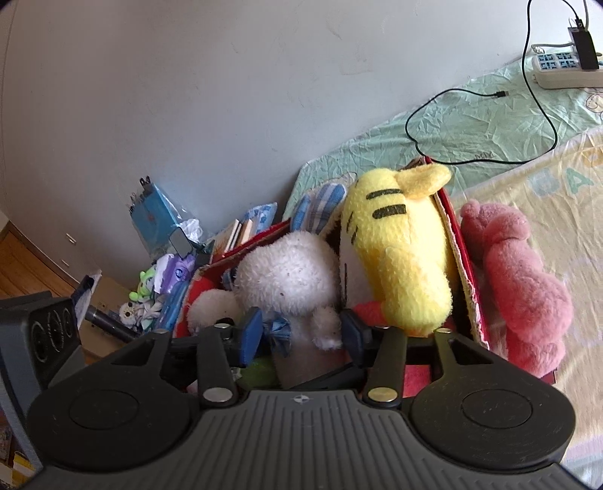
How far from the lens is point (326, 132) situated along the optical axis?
2.003 feet

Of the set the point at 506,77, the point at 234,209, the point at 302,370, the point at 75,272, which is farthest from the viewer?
the point at 75,272

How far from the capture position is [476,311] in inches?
4.00

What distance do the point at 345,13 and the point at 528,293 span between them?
0.55 m

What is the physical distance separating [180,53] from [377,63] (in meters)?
0.44

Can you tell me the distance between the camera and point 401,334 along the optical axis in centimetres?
8.8

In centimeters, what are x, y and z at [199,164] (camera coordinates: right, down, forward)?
(-29.3, -22.9, 74.0)

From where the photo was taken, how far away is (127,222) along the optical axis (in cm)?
101.2

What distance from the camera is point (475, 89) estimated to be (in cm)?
40.8

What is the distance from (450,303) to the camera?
4.26 inches

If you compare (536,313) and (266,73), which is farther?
(266,73)

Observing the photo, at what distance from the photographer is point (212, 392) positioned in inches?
2.24

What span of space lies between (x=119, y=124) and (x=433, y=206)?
878mm

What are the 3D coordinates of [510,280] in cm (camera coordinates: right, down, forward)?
(11.5, 2.0, 12.4)

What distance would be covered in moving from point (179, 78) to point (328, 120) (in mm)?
378

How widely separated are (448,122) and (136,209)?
96.9cm

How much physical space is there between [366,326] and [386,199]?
0.06 metres

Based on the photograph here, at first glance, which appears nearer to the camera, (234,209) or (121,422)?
(121,422)

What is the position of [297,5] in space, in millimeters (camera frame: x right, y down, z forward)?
(-10, -462, 395)

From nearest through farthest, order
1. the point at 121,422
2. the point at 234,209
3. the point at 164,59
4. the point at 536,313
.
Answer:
the point at 121,422 < the point at 536,313 < the point at 164,59 < the point at 234,209

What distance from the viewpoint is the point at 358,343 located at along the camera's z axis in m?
0.10

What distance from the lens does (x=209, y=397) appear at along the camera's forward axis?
0.06 metres

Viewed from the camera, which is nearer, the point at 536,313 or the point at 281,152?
the point at 536,313
